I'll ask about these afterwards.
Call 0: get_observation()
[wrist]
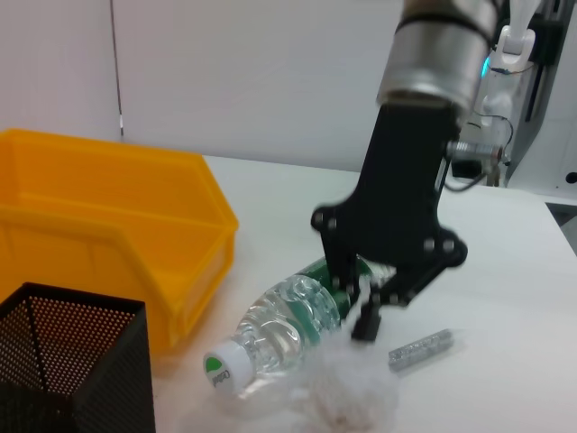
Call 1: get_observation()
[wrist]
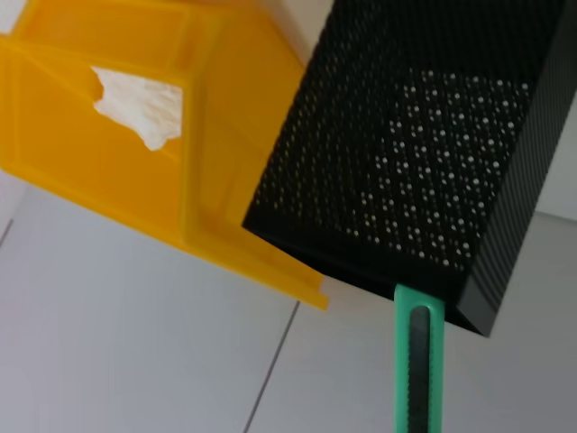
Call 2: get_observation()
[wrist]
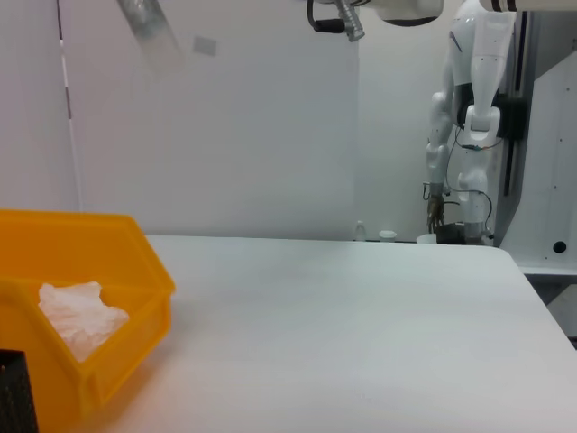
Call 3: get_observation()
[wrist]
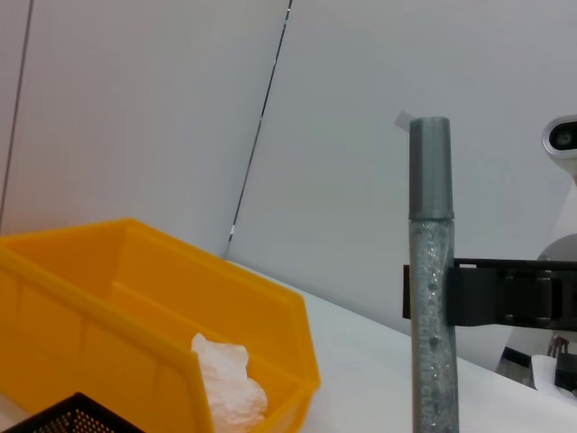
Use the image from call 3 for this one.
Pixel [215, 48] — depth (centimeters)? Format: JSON {"answer_cm": 62.0}
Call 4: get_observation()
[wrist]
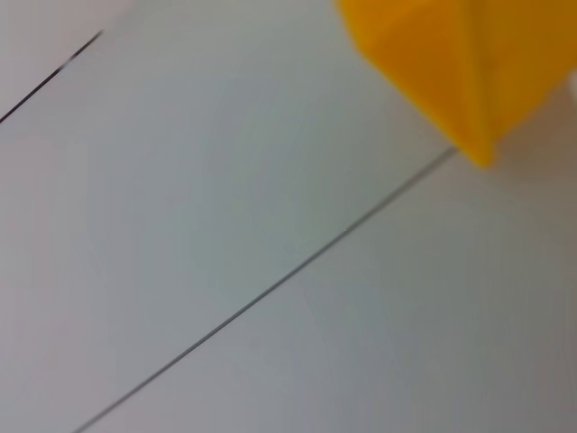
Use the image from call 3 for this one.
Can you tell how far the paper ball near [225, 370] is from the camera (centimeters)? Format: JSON {"answer_cm": 41.3}
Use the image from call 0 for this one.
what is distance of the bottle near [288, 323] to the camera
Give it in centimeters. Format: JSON {"answer_cm": 38.2}
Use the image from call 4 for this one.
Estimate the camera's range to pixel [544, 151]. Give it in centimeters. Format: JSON {"answer_cm": 39.8}
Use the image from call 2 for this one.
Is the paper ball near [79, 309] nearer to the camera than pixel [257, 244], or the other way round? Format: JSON {"answer": "paper ball near [79, 309]"}
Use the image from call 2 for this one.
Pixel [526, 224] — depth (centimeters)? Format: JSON {"answer_cm": 197.4}
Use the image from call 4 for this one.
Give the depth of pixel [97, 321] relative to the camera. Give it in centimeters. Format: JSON {"answer_cm": 50.4}
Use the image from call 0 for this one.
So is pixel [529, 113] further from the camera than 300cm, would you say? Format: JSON {"answer": false}
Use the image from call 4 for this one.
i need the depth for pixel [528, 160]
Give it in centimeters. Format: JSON {"answer_cm": 39.9}
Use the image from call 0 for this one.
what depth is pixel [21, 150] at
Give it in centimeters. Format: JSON {"answer_cm": 49.2}
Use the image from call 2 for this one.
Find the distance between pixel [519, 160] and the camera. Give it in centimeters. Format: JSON {"answer_cm": 193.5}
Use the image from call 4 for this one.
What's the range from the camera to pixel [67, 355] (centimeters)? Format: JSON {"answer_cm": 50.2}
